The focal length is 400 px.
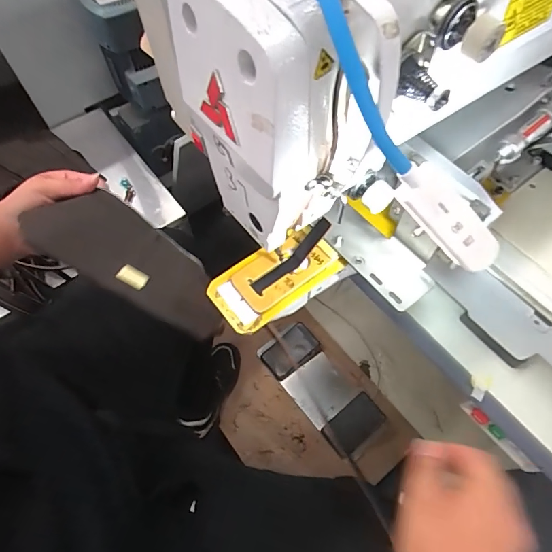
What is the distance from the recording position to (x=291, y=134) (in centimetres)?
20.2

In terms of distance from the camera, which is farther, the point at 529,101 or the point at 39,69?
the point at 39,69

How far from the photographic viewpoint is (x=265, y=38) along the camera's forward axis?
16.9 centimetres

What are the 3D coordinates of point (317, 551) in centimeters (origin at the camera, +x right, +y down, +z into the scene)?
(4.5, 29.9, 42.9)

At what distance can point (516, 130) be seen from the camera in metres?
0.361

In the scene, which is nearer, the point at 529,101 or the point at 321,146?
the point at 321,146

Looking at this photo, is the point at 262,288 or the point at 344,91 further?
the point at 262,288

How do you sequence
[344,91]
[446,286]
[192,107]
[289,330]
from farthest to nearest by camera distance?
[289,330], [446,286], [192,107], [344,91]

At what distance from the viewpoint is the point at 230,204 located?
0.330 meters

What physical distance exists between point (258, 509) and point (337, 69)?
18.25 inches

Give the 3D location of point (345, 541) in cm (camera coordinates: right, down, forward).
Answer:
(7.6, 29.1, 43.4)

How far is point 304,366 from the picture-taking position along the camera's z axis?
109.2 cm

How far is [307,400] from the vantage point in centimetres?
106.9

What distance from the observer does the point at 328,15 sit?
0.532 ft

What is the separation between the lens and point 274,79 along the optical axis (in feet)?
0.578

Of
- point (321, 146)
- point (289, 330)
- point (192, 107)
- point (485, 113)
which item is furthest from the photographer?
point (289, 330)

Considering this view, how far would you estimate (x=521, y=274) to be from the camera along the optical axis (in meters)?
0.409

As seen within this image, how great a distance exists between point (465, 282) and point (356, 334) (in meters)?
0.715

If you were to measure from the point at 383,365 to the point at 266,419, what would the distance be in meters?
0.370

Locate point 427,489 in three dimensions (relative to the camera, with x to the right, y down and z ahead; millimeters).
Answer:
(118, 166, 308)

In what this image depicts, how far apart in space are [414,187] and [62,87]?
1113mm

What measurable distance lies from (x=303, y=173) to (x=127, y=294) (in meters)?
0.266

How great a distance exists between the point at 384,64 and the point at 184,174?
992mm
